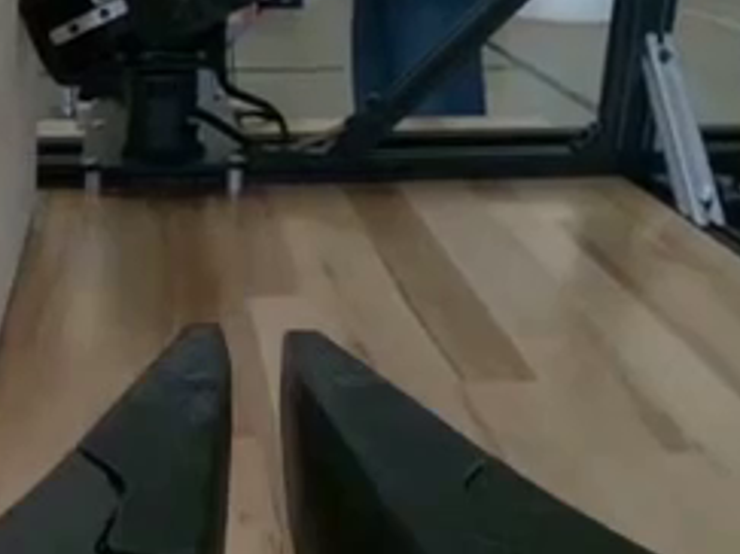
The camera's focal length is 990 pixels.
**Of point <220, 111> and point <7, 391>, is the latter farther from the camera? Reply YES or NO.**
NO.

**Need depth of point <455, 518> from the camera.**
Roughly 6.9 centimetres from the viewpoint.

**Next: point <440, 284> or point <549, 181>, which is closer to the camera?**
That would be point <440, 284>.

